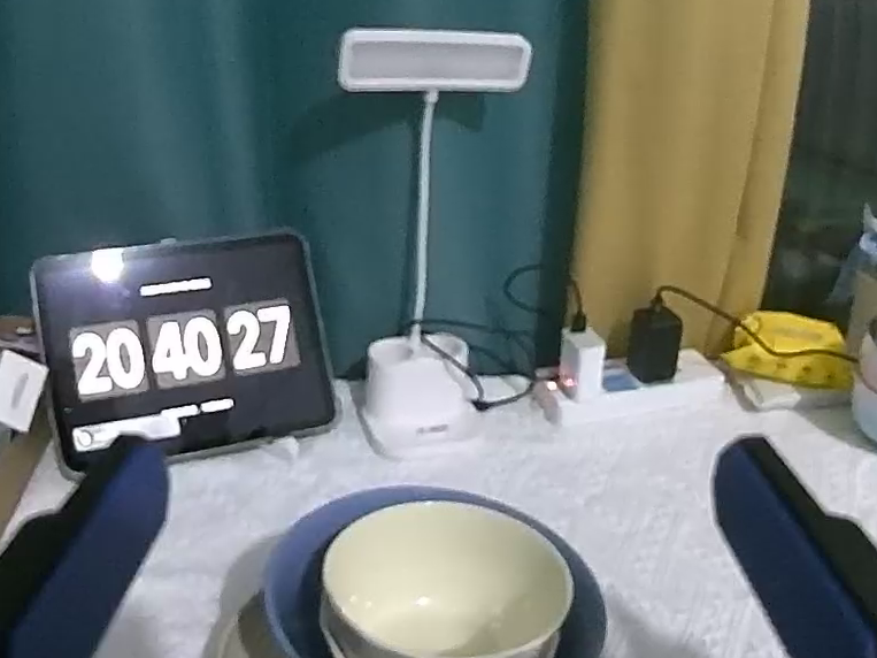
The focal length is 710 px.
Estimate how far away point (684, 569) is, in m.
0.445
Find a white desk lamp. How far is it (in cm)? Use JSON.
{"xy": [416, 392], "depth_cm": 61.2}
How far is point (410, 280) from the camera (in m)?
0.636
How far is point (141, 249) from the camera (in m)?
0.554
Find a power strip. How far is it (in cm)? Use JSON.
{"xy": [698, 382], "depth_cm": 65.8}
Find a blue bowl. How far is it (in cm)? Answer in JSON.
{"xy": [295, 569], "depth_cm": 31.6}
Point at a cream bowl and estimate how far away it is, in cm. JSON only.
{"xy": [448, 601], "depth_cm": 34.5}
